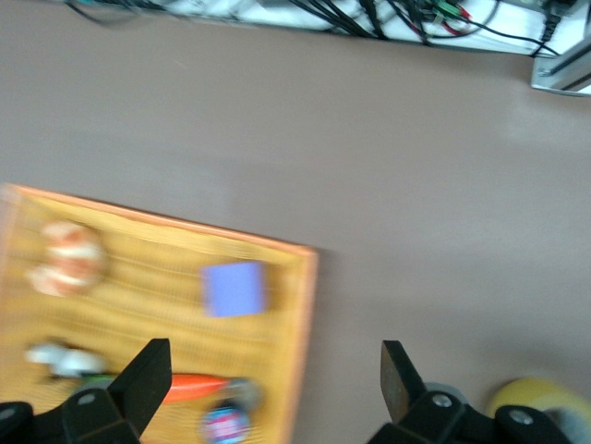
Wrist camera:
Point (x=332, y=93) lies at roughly 19 inches from the camera.
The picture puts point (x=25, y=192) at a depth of 18 inches.
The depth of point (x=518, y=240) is 19 inches.
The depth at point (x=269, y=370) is 19 inches.
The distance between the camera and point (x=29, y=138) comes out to 20 inches.
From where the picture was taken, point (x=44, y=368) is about 19 inches away.
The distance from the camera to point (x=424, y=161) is 19 inches.
